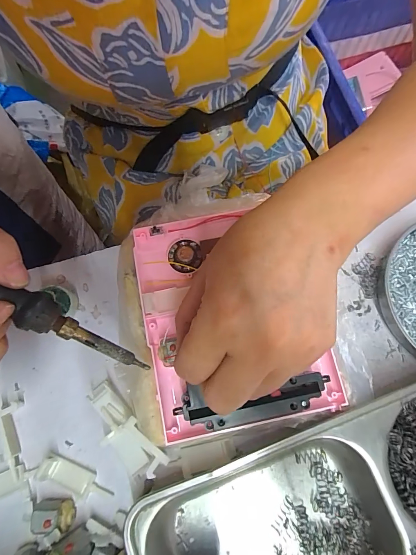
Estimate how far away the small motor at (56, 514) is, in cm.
23.1
